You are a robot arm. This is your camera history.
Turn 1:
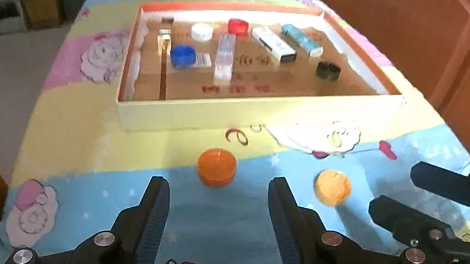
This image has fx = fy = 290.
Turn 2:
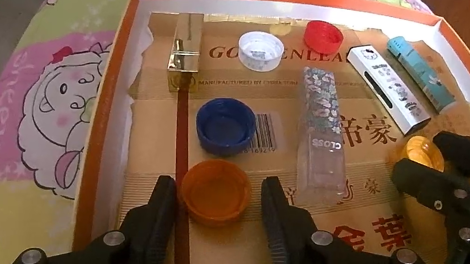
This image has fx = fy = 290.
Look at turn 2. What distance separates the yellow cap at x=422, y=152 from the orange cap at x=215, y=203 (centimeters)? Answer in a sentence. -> As the crow flies, the yellow cap at x=422, y=152 to the orange cap at x=215, y=203 is 12.7 centimeters.
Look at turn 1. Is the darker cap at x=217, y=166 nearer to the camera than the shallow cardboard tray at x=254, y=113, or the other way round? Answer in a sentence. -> Of the darker cap at x=217, y=166 and the shallow cardboard tray at x=254, y=113, the one nearer the lens is the darker cap.
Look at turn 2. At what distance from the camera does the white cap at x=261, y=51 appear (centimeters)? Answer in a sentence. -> The white cap at x=261, y=51 is at a depth of 18.6 centimeters.
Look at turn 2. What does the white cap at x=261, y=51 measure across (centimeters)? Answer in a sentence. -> From the image, the width of the white cap at x=261, y=51 is estimated at 3.0 centimeters.
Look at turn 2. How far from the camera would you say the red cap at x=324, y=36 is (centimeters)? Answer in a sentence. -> The camera is separated from the red cap at x=324, y=36 by 20.4 centimeters.
